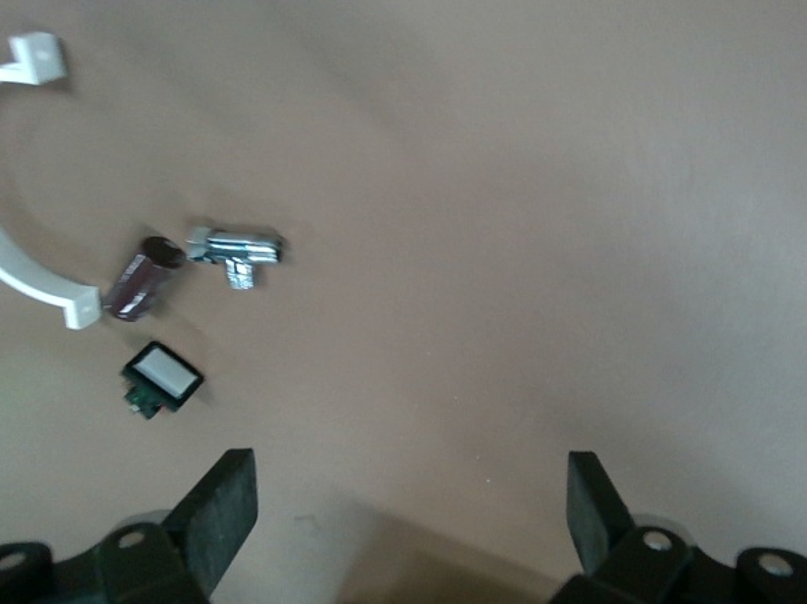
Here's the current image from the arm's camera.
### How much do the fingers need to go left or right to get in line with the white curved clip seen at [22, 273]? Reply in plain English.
296 millimeters left, more or less.

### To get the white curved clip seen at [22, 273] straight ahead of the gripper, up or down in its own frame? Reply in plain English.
Move the gripper up.

